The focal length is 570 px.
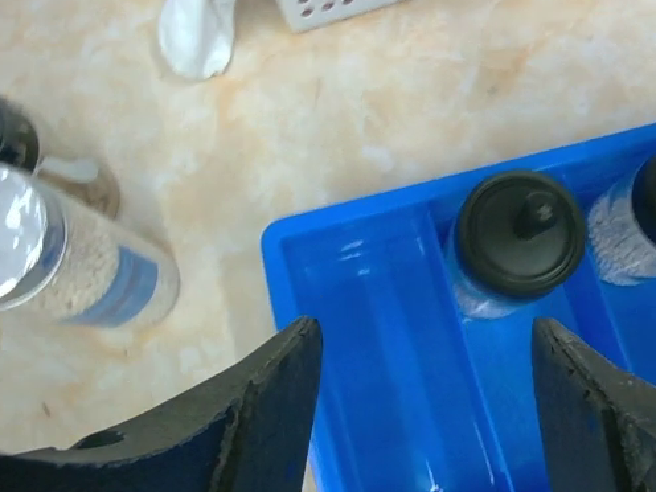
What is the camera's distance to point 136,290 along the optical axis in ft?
1.07

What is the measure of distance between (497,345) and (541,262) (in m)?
0.12

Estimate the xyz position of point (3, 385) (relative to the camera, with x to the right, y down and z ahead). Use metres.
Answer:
(-0.197, 0.086, 0.386)

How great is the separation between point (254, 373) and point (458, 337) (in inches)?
9.52

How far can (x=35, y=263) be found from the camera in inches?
9.53

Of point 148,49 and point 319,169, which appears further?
point 148,49

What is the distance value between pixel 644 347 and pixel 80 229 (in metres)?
0.33

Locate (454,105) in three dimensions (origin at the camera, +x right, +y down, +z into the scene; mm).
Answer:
(90, -100, 399)

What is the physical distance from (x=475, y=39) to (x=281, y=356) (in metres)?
0.36

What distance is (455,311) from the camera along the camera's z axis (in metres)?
0.31

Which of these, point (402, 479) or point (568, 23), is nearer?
point (402, 479)

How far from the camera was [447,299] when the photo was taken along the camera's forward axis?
328 mm

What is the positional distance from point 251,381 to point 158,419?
18 millimetres

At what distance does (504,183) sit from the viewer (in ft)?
0.86

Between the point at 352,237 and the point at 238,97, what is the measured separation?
15.0 centimetres

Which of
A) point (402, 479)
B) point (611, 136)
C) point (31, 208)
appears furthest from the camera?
point (402, 479)

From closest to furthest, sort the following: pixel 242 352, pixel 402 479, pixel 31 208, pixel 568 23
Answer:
pixel 31 208 → pixel 402 479 → pixel 242 352 → pixel 568 23

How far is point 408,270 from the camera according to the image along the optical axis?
1.219 feet

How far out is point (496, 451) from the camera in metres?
0.29

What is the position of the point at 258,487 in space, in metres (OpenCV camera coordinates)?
(-0.011, 0.038, 0.092)

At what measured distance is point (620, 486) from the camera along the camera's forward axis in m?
0.07

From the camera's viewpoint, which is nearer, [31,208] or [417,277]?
[31,208]

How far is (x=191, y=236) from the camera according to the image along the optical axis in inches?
15.58
